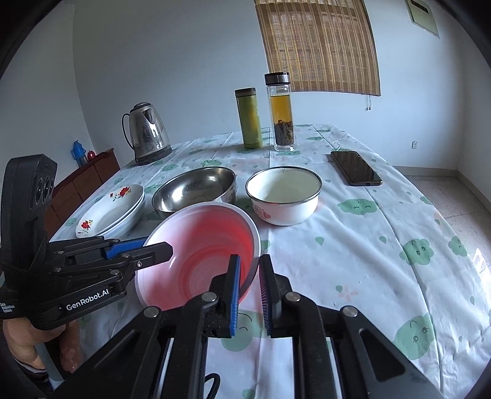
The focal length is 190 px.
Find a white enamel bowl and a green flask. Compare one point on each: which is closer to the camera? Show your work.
White enamel bowl: pixel (283, 196), depth ≈ 30.1 cm
Green flask: pixel (248, 118), depth ≈ 50.4 cm
Comparison: 30.1 < 50.4
Closer to the camera: white enamel bowl
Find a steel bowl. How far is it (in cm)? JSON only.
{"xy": [196, 190], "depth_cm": 30.8}
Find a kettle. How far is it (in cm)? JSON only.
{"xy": [147, 132], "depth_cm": 61.7}
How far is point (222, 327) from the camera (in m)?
0.067
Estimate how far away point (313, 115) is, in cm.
163.8
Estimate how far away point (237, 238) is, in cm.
17.1
